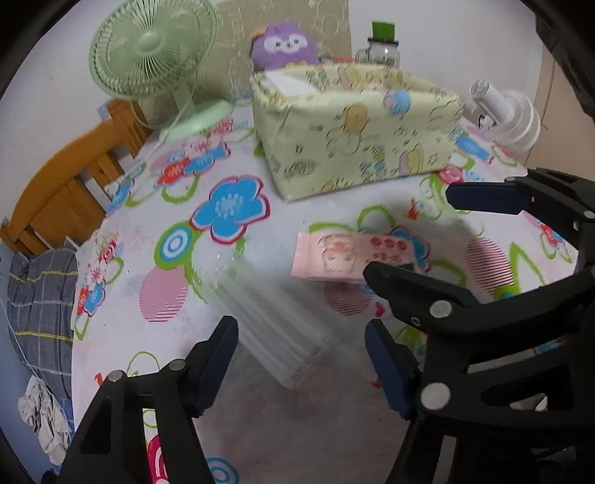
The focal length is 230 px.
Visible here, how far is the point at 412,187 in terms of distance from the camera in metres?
0.209

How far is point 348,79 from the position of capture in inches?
9.12

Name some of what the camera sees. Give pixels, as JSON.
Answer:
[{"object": "clear tissue pack", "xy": [268, 317]}]

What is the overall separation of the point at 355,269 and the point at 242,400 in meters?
0.116

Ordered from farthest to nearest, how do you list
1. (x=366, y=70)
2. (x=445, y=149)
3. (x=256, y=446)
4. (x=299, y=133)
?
(x=366, y=70), (x=445, y=149), (x=299, y=133), (x=256, y=446)

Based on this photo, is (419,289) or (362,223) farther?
(362,223)

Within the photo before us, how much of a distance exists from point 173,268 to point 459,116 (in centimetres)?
31.7

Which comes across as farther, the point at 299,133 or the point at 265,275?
the point at 265,275

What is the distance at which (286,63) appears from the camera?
13.01 inches

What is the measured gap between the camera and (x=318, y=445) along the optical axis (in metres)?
0.103

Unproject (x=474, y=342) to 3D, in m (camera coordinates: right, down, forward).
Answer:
(0.051, 0.024, 0.049)

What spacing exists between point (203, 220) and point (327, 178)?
12.7 centimetres

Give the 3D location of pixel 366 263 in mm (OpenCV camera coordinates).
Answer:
(47, 2, 157)

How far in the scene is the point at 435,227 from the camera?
7.01 inches

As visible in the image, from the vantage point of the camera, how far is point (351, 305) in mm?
150

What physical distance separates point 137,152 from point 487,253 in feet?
2.354

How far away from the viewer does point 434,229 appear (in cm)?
17.7

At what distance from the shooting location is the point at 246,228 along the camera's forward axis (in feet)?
0.653
